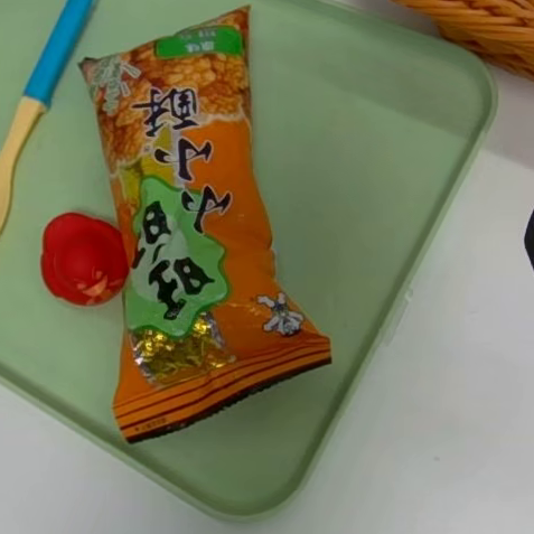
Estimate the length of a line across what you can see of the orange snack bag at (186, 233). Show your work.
True size ≈ 18.6 cm
Edges: (140, 46), (228, 404)
Size in the image = sqrt((228 - 140)^2 + (404 - 46)^2) = 369 px
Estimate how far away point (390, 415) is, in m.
0.341
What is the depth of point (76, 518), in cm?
35.5
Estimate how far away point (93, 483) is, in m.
0.359
